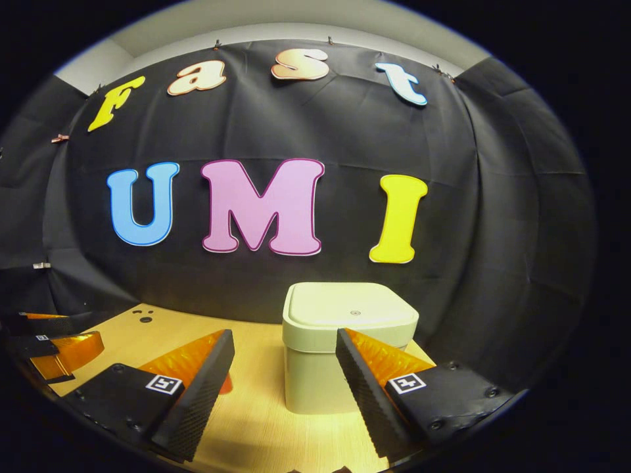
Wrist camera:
[INFO] depth of pixel column 179, row 240: 581mm
[INFO] depth of pixel column 194, row 186: 544mm
[INFO] depth of pixel column 188, row 156: 517mm
[INFO] depth of pixel column 268, row 311: 685mm
[INFO] depth of pixel column 421, row 162: 580mm
[INFO] depth of pixel column 339, row 278: 657mm
